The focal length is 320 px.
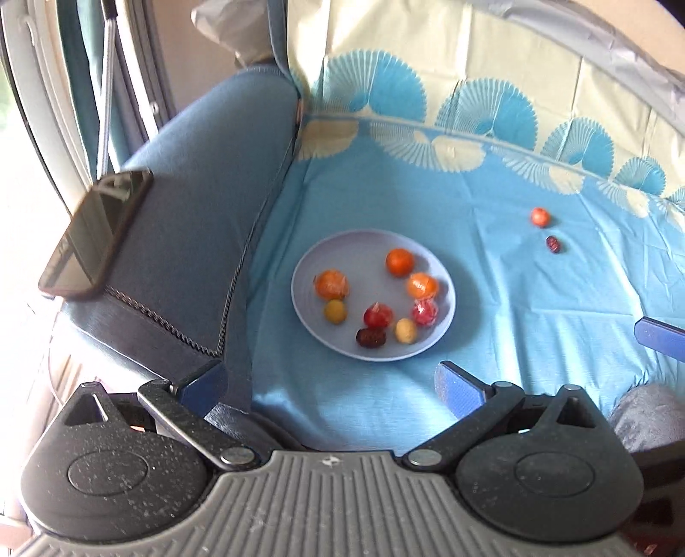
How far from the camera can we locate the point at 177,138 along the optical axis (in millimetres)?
340

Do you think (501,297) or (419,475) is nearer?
(419,475)

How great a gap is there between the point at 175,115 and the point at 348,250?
85.4 centimetres

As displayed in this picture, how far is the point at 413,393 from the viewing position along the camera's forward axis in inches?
12.23

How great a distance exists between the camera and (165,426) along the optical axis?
72 millimetres

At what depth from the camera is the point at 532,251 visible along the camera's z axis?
446 millimetres

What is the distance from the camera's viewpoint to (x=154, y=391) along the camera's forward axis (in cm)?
8.4

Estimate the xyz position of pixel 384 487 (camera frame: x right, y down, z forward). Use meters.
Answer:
(0.010, 0.038, 0.051)

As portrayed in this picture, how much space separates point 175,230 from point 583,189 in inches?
32.60

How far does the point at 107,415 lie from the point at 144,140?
0.920 metres

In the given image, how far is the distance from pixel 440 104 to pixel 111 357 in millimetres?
733

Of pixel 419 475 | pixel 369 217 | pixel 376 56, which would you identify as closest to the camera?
pixel 419 475

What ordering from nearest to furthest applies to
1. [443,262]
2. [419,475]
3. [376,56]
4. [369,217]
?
[419,475]
[443,262]
[369,217]
[376,56]

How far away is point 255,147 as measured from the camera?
1.398ft

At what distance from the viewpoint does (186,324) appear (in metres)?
0.247

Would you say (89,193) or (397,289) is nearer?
(89,193)

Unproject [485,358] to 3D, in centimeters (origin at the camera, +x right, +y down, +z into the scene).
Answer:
(17.6, 8.4, 33.4)

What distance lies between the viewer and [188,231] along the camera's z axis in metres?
0.279

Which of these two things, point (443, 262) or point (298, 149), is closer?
point (443, 262)

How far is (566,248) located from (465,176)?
0.801 ft

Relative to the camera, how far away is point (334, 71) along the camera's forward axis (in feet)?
1.846

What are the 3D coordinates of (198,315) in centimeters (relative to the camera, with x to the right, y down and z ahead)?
(-12.0, 2.5, 26.5)

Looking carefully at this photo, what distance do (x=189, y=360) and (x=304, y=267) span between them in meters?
0.190
